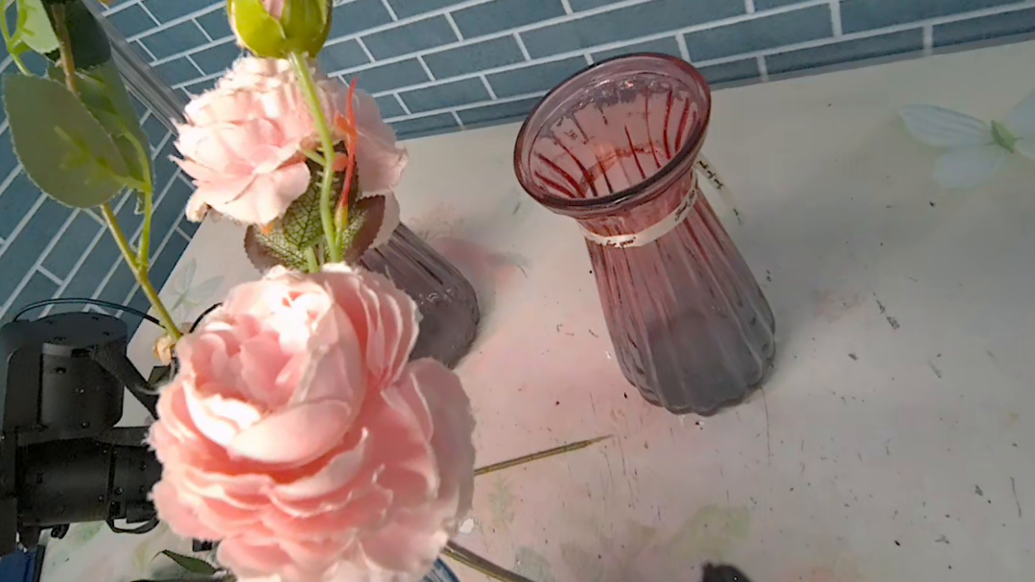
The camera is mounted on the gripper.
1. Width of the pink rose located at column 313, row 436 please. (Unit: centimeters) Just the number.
7.4
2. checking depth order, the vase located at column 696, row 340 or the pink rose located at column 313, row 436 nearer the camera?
pink rose
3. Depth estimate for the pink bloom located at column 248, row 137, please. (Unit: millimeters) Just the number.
194
